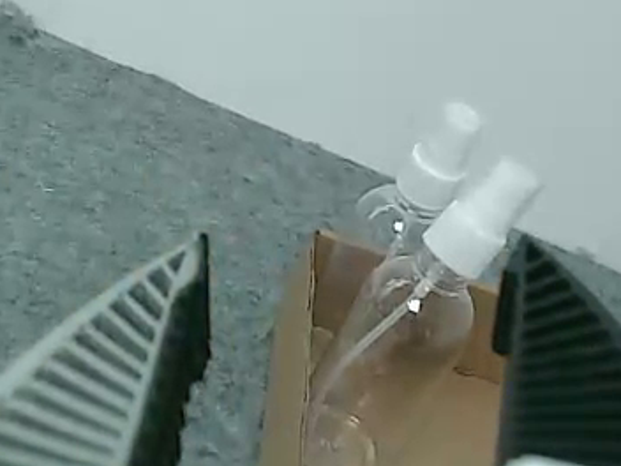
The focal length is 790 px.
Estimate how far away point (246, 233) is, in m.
0.475
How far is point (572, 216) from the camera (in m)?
0.617
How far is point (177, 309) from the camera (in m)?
0.111
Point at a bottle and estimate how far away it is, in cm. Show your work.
Location: (401, 338)
Edge pixels: (361, 292), (463, 348)
Span in pixels = sqrt((463 - 361)^2 + (348 - 292)^2) = 116 px
Actual span: about 4.9 cm
Distance from the camera = focal length * actual span / span in pixels = 790 * 4.9 / 116 = 33.4 cm
